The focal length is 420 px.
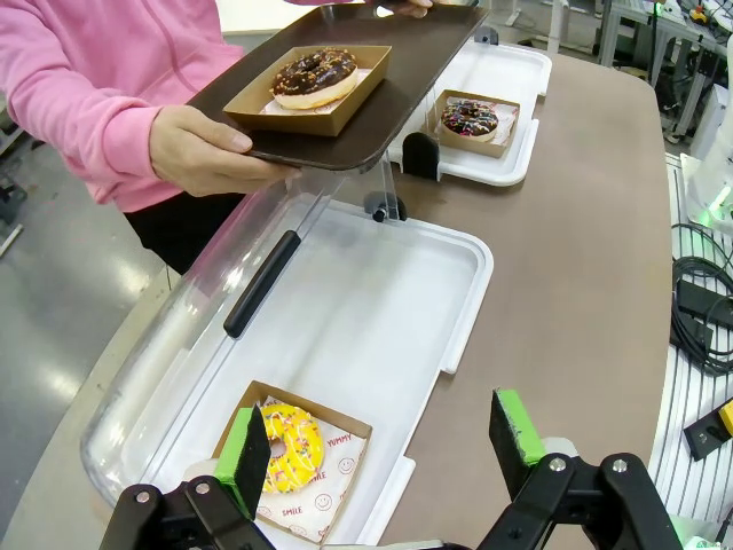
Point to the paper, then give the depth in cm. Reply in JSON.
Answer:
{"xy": [326, 474], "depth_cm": 39.1}

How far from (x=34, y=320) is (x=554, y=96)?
2496 mm

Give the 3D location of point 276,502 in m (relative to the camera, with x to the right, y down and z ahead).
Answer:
(-0.091, 0.227, 0.376)

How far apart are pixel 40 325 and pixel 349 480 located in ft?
7.168

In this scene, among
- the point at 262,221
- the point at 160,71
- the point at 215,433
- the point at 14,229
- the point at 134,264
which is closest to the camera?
the point at 262,221

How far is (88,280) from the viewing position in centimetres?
184.8

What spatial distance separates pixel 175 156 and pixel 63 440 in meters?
1.752

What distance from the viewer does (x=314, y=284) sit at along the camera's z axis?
1.718ft

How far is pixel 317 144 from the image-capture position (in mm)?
317

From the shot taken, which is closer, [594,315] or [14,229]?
[594,315]

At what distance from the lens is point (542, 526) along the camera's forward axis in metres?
0.069

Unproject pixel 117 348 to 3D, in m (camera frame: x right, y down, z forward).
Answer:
(-1.102, 0.305, 1.597)

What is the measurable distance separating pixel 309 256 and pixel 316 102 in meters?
0.257

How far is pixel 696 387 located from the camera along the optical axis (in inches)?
19.98

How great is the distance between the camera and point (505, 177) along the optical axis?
1.828 ft

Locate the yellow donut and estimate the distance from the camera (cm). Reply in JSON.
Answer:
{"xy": [289, 445], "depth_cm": 38.6}

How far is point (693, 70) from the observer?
1.569 m

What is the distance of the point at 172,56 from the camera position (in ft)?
1.646

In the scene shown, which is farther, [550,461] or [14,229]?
[14,229]
